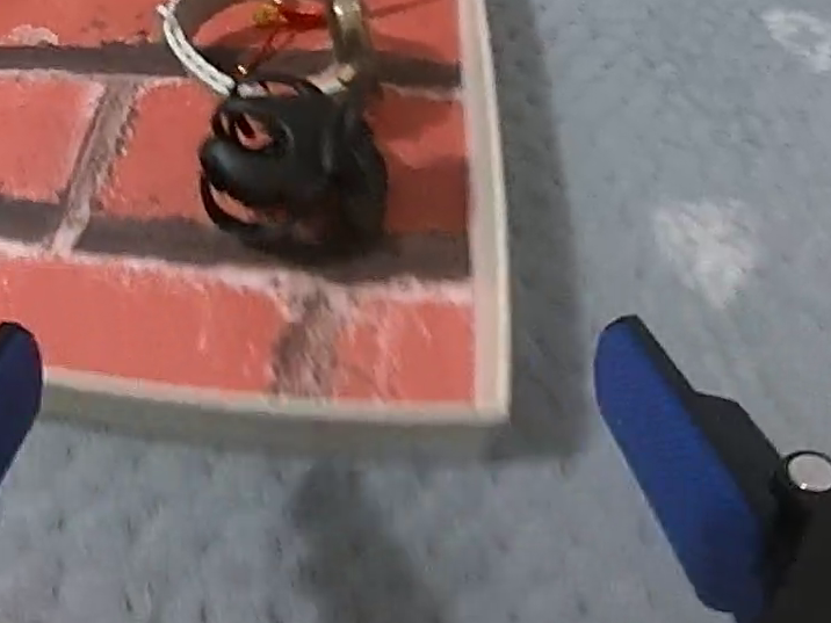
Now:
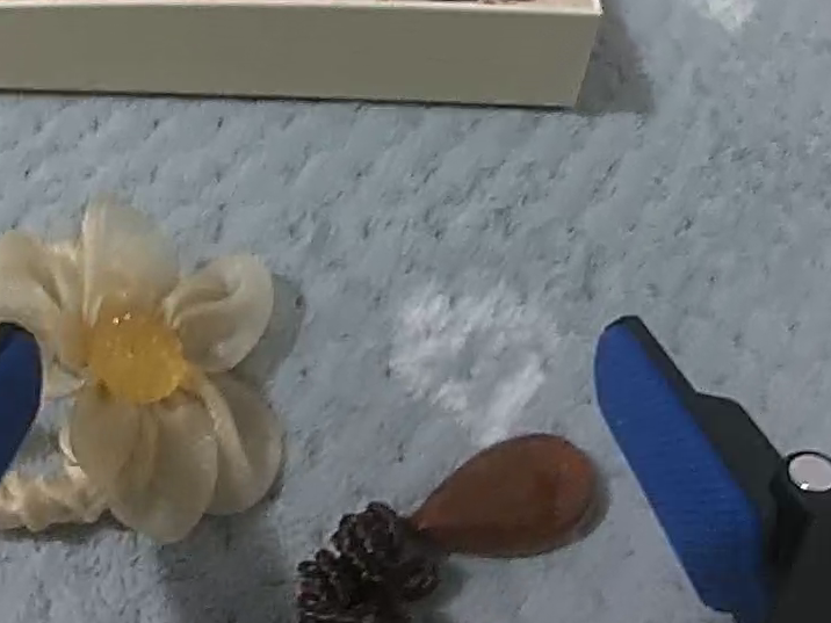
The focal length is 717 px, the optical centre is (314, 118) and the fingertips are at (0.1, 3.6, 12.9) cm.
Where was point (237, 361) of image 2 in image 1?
out of view
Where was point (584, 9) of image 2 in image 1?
[484, 404]
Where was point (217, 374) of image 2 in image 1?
out of view
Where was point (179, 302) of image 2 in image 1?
out of view
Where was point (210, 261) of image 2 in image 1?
out of view
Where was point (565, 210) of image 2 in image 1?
[437, 598]
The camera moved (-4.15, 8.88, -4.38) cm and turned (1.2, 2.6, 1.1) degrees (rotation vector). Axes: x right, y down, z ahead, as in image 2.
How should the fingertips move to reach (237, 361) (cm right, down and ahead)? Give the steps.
In image 1: out of view, so can't triangulate
Depth by eye ≈ 14.1 cm
Right of the camera ≈ -1.6 cm
Down from the camera ≈ 5.0 cm
Offset = (right, down, depth) − fingertips = (-1.6, 5.0, 14.1) − (0.1, 3.6, 12.9) = (-1.7, 1.4, 1.2) cm
Is that point where the fingertips would close? maybe
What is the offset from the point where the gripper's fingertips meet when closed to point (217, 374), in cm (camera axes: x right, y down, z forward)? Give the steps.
In image 1: out of view, so can't triangulate
Depth by eye ≈ 13.8 cm
Right of the camera ≈ -2.0 cm
Down from the camera ≈ 5.2 cm
Offset = (right, down, depth) − fingertips = (-2.0, 5.2, 13.8) − (0.1, 3.6, 12.9) = (-2.1, 1.6, 0.9) cm
Is that point where the fingertips would close? maybe
